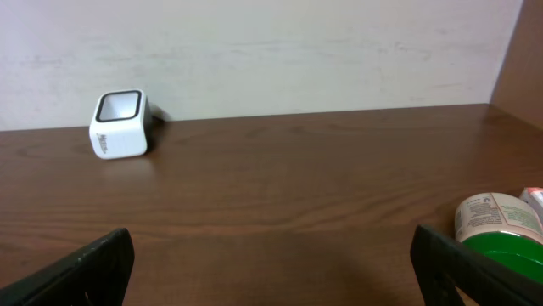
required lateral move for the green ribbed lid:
right
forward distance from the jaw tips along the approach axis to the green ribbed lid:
4in
